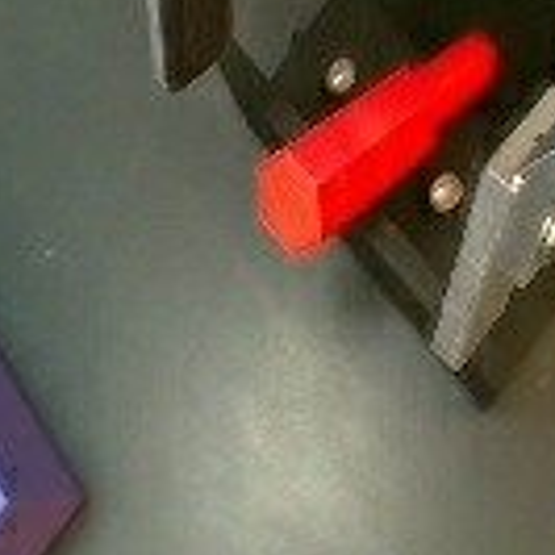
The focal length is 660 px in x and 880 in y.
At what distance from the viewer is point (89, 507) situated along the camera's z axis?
0.801ft

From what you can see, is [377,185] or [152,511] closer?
[377,185]

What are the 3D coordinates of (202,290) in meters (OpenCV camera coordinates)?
(-0.029, 0.004, 0.250)

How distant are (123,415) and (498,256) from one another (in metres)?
0.17

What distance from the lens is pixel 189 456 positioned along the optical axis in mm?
240

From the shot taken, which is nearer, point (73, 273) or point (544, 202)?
point (544, 202)

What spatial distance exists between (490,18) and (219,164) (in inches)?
4.17

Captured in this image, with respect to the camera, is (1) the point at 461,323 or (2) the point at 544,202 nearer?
(2) the point at 544,202

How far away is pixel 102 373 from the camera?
0.827ft

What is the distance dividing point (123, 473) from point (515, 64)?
176mm

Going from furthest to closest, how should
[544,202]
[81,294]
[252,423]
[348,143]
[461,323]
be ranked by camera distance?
[81,294] > [252,423] > [348,143] > [461,323] > [544,202]

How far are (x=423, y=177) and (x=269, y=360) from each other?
0.243 feet

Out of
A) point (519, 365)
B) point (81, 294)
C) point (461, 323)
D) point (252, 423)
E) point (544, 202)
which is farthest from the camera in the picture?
point (81, 294)

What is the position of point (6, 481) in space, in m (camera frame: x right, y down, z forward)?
(-0.084, 0.048, 0.201)

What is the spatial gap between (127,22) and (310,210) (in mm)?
153

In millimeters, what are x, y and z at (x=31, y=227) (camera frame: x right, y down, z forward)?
(-102, -15, 270)

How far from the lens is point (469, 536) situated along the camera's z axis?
0.708 ft

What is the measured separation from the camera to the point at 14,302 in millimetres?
265

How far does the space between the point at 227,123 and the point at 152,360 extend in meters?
0.08

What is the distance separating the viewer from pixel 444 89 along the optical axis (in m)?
0.20

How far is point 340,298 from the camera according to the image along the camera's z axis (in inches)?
9.40

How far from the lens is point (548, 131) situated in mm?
107

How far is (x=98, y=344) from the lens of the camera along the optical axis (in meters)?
0.26
